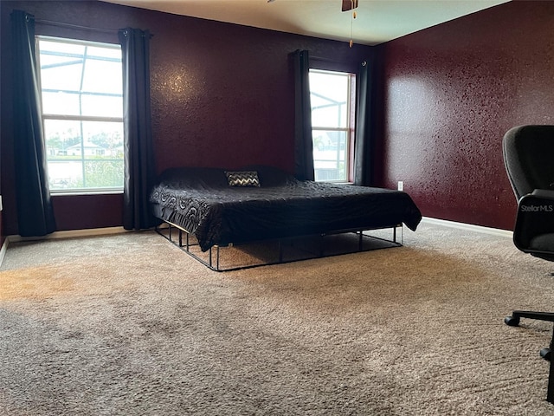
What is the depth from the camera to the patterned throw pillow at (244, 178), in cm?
473.0
